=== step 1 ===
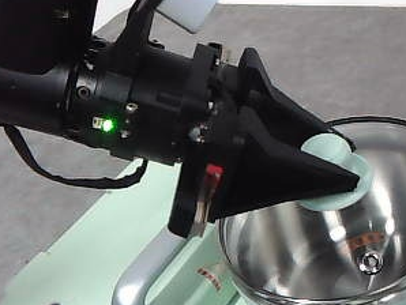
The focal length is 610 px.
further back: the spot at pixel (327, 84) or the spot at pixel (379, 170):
the spot at pixel (327, 84)
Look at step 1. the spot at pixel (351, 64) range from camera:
740 mm
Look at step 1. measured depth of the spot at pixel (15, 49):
289 mm
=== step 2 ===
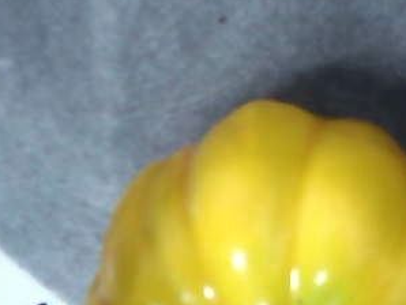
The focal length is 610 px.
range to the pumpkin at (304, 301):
89 mm
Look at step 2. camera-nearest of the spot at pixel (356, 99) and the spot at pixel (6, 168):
the spot at pixel (356, 99)
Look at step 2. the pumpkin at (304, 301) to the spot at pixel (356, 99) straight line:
57 mm
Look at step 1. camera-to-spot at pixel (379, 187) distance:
382 mm
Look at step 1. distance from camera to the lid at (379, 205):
382 mm
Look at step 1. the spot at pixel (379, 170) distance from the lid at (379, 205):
22 mm
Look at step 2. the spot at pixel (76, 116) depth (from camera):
153 mm
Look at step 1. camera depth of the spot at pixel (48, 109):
304 mm
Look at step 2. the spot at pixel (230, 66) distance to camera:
138 mm
